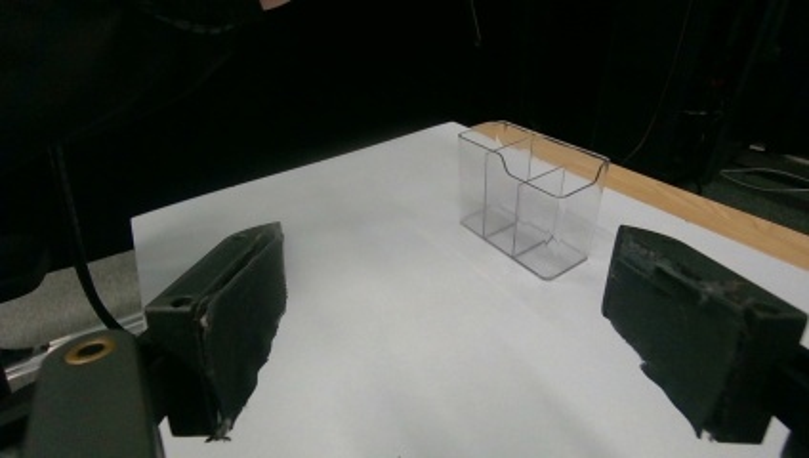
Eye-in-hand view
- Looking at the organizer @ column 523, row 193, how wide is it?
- 13.2 centimetres
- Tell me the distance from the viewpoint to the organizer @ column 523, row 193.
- 35.1 centimetres
